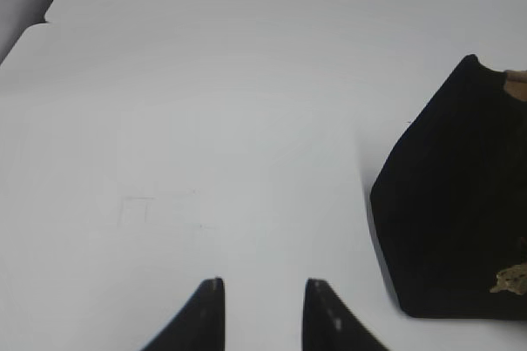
how much further does the gripper need to advance to be level with the black bag seen at (451, 191)
(Unit: meters) Roughly is fine. Answer in JSON. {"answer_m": 0.22}
Identify whether the black bag seen at (451, 191) is left or right of the gripper in the image. Answer in JSON. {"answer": "right"}
